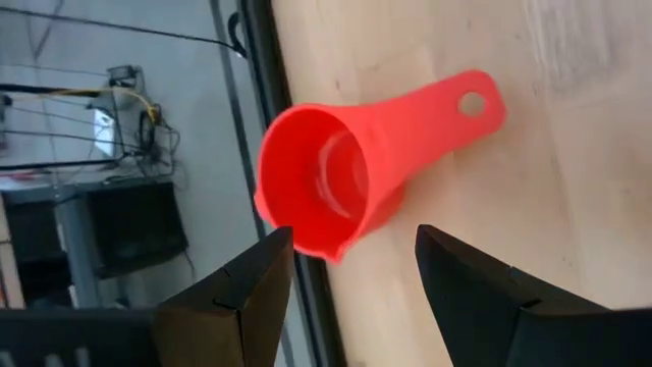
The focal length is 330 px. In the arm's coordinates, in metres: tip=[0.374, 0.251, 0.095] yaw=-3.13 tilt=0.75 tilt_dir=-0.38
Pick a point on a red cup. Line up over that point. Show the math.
Red cup: pixel (346, 189)
Spot straight below the gripper: (460, 210)
Offset right in the picture ≈ -0.069 m
Offset up in the picture ≈ 0.008 m
Picture right, in the arm's axes = (cos(yaw), sin(yaw)) = (cos(-3.13), sin(-3.13)) = (-1.000, -0.012)
Picture up, in the arm's axes = (-sin(yaw), cos(yaw)) = (0.012, -1.000)
Move = offset right × picture right + offset up × picture up = -0.069 × (-1.000, -0.012) + 0.008 × (0.012, -1.000) = (0.069, -0.007) m
Goal = tip + move = (0.374, 0.251) + (0.069, -0.007) = (0.443, 0.244) m
Length of the move = √(0.069² + (-0.007)²) = 0.069 m
Lined up already (within 0.02 m)? 0.069 ≥ 0.02, so no
